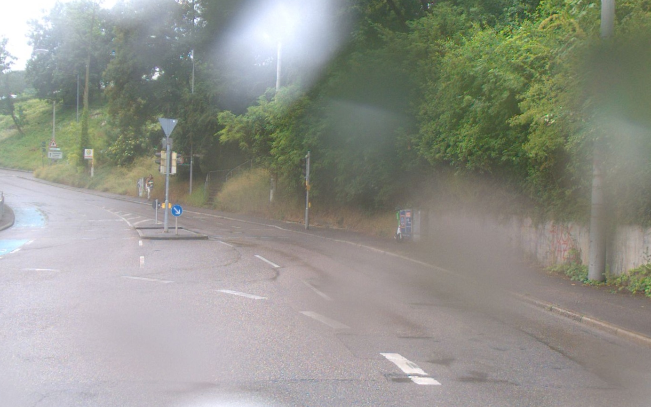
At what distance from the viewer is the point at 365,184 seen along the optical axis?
32.3 m

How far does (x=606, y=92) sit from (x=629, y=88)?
0.41 metres

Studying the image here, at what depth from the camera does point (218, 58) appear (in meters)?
60.4

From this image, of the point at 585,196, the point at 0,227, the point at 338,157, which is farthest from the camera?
the point at 338,157

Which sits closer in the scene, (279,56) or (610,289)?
(610,289)

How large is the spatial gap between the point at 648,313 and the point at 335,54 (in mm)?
22640

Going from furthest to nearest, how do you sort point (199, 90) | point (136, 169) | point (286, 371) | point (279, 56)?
point (136, 169) → point (199, 90) → point (279, 56) → point (286, 371)

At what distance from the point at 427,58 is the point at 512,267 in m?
9.96

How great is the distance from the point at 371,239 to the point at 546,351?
62.2ft

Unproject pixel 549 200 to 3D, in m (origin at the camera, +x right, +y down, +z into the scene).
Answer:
(5.34, -0.06, 18.32)

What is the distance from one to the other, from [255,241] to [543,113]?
13337 mm

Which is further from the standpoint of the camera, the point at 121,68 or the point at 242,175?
the point at 121,68

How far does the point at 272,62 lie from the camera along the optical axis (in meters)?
52.2

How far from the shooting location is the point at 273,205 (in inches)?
1634

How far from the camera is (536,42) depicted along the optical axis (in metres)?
17.4

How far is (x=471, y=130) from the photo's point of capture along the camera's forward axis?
19.6 metres

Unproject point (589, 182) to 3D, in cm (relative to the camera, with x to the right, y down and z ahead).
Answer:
(564, -42, 1648)

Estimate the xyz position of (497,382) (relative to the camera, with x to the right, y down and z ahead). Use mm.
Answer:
(1597, 1587, 7092)

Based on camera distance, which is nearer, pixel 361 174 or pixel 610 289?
pixel 610 289

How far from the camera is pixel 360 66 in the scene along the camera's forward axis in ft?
103

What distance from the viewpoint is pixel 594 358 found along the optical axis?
27.9 ft

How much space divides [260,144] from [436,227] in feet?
55.0

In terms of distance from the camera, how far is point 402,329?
10.0 m
